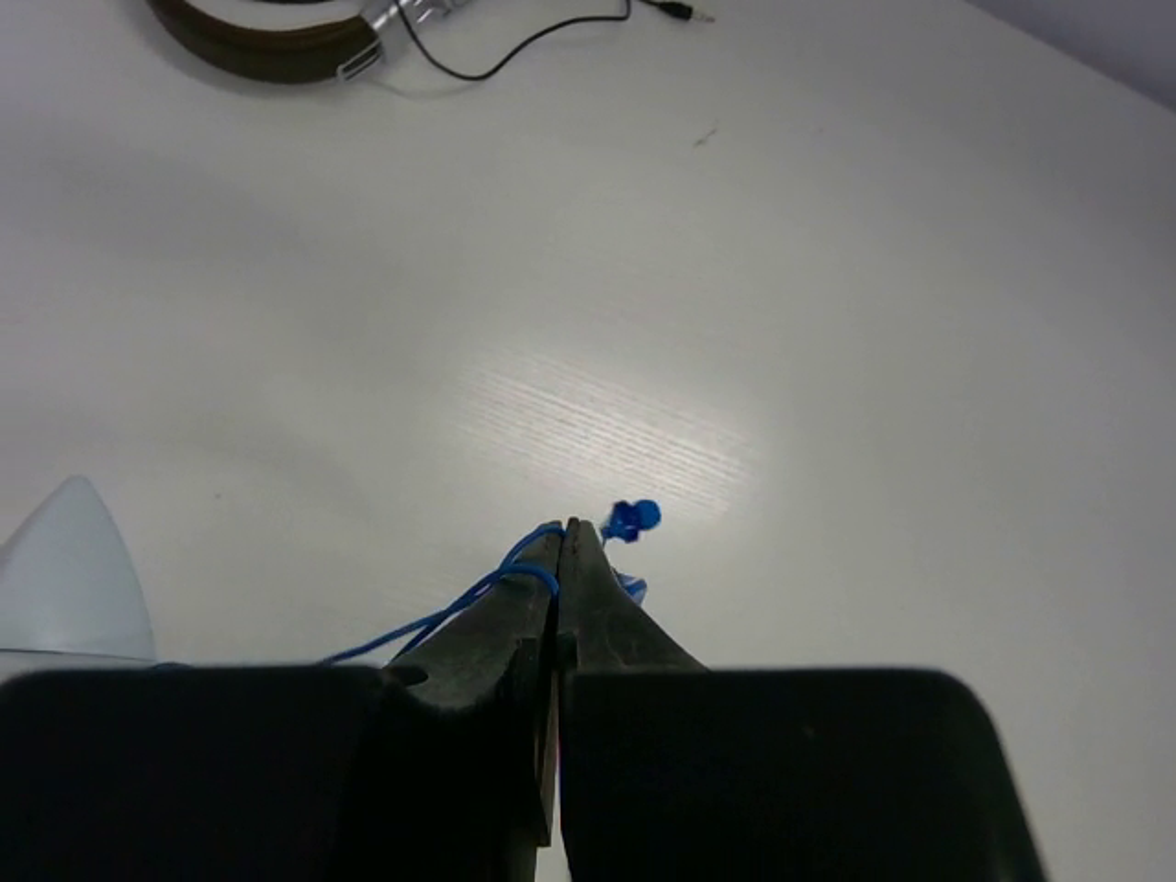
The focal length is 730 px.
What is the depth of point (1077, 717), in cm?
42.5
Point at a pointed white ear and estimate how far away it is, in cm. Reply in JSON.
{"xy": [70, 596], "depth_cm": 17.2}
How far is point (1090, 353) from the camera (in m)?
0.471
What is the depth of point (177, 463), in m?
0.330
